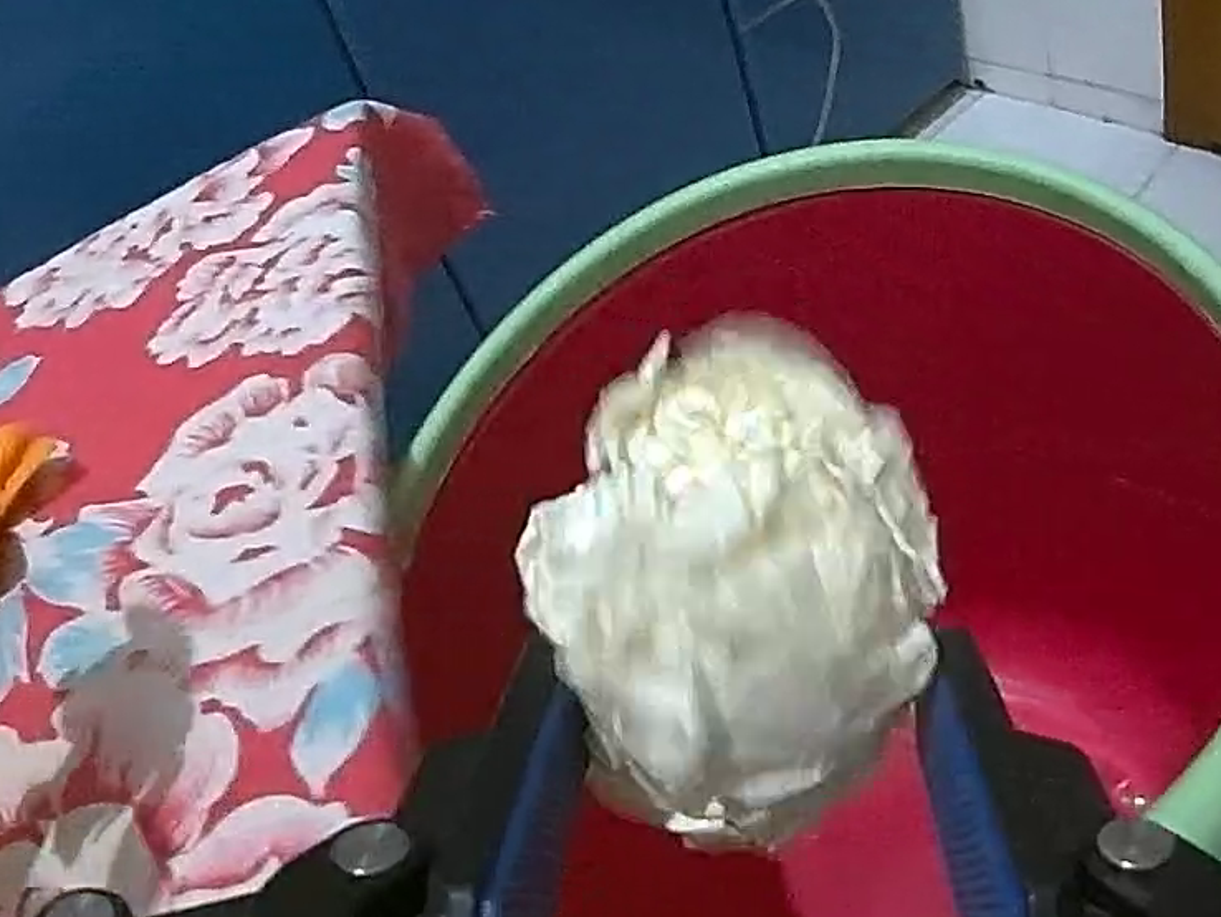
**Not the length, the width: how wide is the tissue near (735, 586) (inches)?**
1.7

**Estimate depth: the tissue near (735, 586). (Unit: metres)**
0.103

